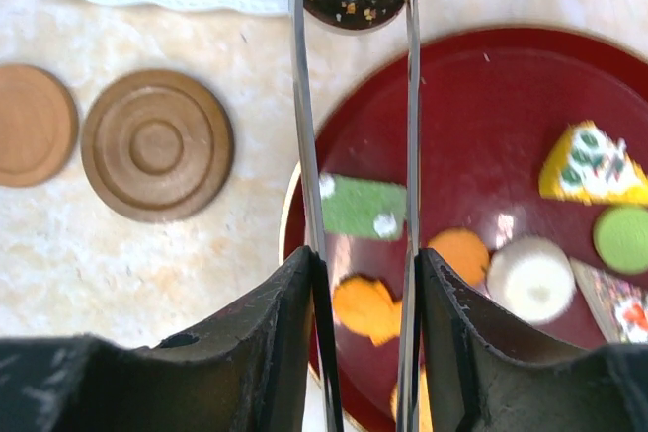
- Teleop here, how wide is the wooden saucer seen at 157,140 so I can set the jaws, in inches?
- ~4.4in.
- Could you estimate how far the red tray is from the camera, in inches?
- ~11.5in.
